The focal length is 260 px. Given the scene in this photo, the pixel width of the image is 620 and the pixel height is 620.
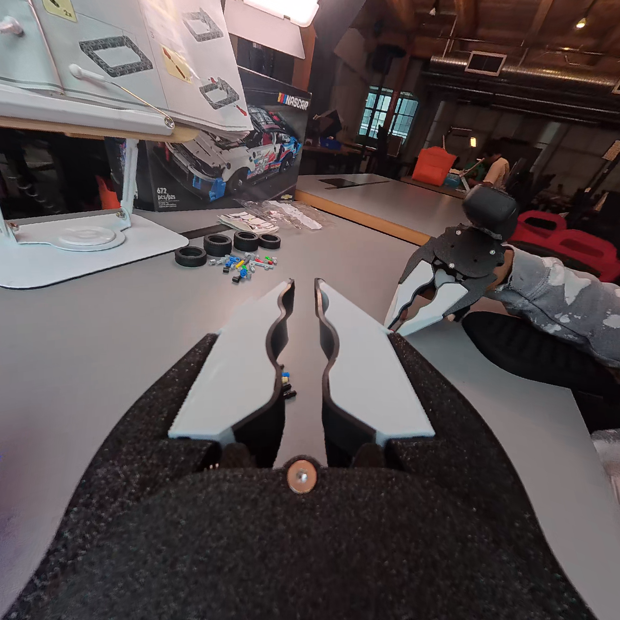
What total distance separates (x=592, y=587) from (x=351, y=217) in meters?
0.73

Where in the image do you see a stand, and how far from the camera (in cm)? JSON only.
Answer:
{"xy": [84, 248], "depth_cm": 34.0}

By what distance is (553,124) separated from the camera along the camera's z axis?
16.043ft

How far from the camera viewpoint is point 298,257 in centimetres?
47.7

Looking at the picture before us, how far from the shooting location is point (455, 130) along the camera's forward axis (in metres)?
4.40

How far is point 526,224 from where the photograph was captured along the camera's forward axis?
1128 millimetres

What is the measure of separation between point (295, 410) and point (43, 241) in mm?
388

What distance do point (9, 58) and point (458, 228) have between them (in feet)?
1.51

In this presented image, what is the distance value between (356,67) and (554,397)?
671.9 cm

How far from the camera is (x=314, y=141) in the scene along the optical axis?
10.444 ft

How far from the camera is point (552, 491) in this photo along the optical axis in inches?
8.25

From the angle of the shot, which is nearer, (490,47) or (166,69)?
(166,69)

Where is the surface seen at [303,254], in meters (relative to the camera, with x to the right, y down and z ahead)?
(-0.012, -0.104, 0.490)

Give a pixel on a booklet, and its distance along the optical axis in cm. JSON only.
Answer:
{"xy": [134, 60], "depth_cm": 30.2}

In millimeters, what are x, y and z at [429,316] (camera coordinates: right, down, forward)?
(140, 8, 305)

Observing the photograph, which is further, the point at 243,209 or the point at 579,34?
the point at 579,34

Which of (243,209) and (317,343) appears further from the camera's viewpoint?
(243,209)

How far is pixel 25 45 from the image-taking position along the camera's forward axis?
0.23 meters

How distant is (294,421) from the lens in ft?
0.70
